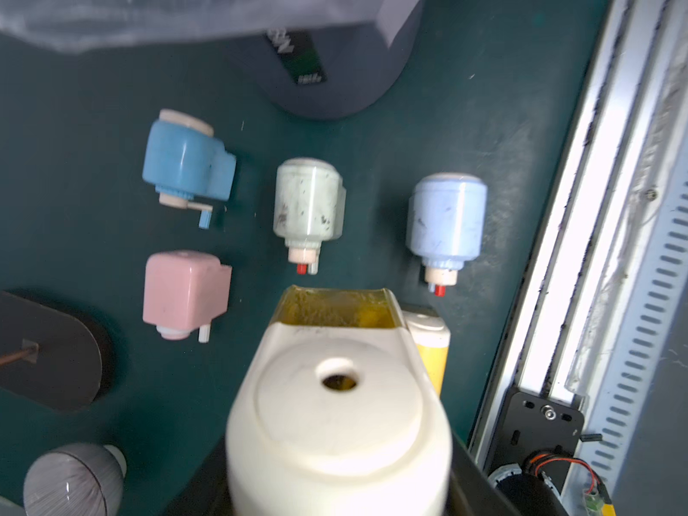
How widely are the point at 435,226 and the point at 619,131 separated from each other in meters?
0.22

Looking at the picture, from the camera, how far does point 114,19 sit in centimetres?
8.5

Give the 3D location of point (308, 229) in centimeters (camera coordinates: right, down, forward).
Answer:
(-3.0, -2.2, 23.9)

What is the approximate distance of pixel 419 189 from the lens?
239mm

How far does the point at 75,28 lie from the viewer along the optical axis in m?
0.08

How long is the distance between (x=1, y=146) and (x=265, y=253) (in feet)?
1.30

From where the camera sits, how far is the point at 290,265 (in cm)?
33.2

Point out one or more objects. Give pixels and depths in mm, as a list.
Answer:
- sky-blue sharpener (185,158): 260 mm
- pink sharpener (185,288): 268 mm

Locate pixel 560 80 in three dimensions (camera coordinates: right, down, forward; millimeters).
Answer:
(212, -164, 286)

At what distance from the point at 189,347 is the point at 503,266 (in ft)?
1.22

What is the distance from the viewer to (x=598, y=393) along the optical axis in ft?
0.97

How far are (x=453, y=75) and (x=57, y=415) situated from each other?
2.084 ft

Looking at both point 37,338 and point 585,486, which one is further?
point 37,338

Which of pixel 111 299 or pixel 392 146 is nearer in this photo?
pixel 392 146

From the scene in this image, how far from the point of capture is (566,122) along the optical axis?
0.29m

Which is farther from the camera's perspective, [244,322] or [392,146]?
[244,322]

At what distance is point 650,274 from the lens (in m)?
0.28

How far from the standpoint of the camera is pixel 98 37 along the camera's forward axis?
85mm
